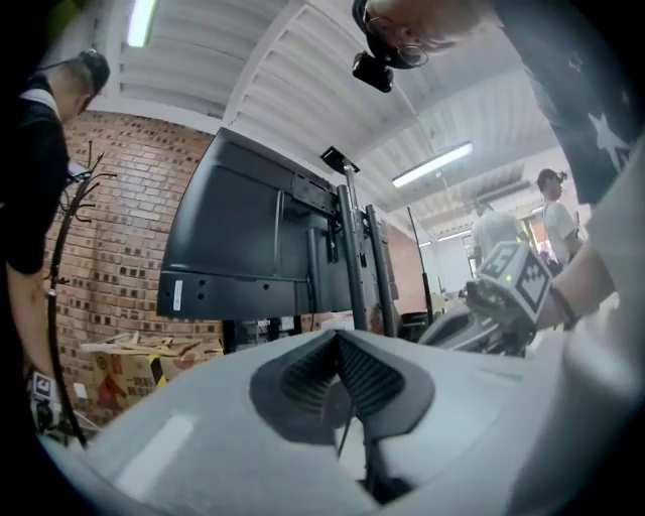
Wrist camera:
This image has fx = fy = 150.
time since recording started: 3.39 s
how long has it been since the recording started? 3.39 s
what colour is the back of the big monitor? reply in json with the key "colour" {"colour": "black"}
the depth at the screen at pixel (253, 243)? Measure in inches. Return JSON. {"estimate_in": 15.2}
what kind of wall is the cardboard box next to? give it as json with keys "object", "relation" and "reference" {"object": "cardboard box", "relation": "next to", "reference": "brick wall"}
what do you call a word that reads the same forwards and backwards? a palindrome
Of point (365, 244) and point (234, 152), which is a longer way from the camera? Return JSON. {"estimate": "point (365, 244)"}
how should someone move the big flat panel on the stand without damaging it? hold it by the frame, don't press the screen
